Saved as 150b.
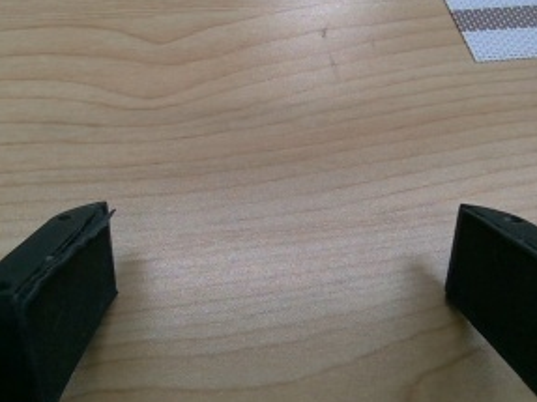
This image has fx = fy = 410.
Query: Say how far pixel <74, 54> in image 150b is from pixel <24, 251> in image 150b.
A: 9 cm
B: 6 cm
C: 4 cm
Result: A
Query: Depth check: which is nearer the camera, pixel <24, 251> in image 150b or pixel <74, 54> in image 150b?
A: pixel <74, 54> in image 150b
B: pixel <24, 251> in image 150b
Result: B
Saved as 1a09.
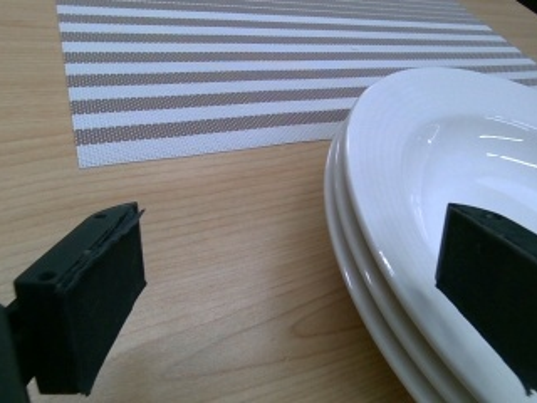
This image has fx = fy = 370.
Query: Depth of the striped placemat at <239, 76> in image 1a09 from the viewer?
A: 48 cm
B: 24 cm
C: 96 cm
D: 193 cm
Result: B
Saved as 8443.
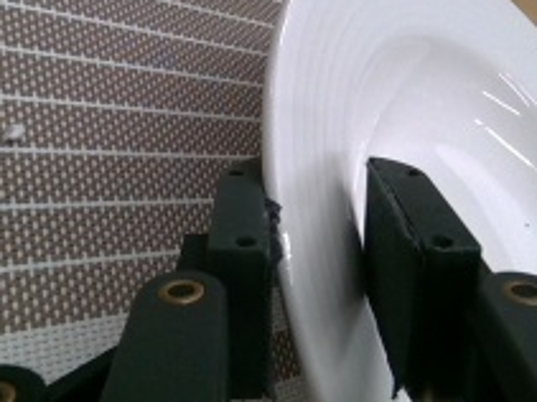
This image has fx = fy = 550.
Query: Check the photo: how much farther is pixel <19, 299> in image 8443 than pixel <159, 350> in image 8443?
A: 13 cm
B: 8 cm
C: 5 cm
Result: C
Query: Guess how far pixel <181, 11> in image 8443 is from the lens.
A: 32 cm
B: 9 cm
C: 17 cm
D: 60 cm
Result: C
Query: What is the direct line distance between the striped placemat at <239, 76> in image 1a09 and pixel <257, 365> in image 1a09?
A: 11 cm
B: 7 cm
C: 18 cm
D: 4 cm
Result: C
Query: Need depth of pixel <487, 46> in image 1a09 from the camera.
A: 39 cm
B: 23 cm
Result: A
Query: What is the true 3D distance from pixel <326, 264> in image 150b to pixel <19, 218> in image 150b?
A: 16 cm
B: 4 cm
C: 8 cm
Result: C
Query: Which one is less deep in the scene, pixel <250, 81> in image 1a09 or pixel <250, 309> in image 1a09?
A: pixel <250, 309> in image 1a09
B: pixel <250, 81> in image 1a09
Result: A
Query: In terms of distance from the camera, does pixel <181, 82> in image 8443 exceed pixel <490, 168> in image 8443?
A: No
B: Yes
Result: A
